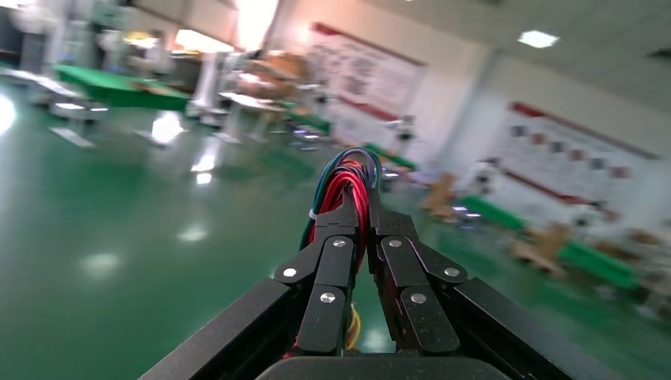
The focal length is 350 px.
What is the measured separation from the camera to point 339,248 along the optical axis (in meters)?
0.113
